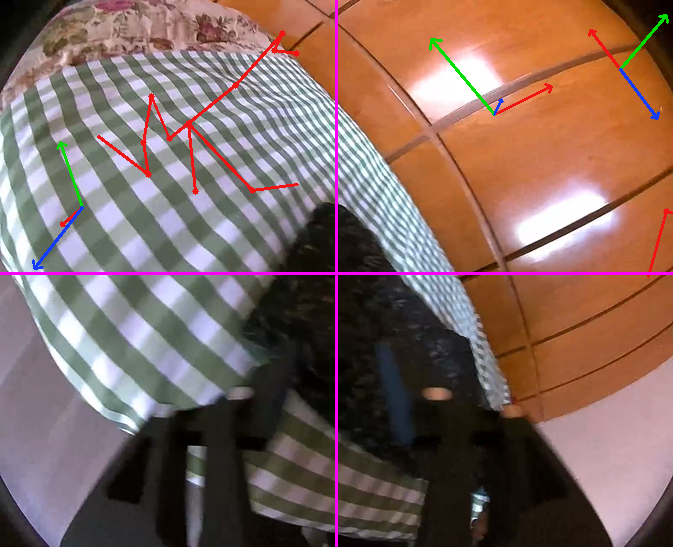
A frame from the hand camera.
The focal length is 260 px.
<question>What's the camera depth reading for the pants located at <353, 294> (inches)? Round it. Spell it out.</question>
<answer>eight inches</answer>
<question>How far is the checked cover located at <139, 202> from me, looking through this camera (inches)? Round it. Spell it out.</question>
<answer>five inches</answer>
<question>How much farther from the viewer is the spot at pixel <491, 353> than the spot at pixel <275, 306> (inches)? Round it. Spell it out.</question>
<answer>twenty-two inches</answer>
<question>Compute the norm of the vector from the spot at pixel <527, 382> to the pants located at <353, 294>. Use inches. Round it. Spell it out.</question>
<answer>forty-four inches</answer>
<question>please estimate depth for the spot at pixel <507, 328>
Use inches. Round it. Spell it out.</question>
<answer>twenty-nine inches</answer>
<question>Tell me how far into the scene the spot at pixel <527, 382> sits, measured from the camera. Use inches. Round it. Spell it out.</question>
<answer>thirty-three inches</answer>
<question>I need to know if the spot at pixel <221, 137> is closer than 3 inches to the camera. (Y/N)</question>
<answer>N</answer>
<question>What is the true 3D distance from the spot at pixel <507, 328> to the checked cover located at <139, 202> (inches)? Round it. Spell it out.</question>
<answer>thirty-eight inches</answer>
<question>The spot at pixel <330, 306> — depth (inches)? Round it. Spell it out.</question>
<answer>eight inches</answer>
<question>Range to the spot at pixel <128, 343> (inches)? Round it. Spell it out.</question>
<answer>four inches</answer>
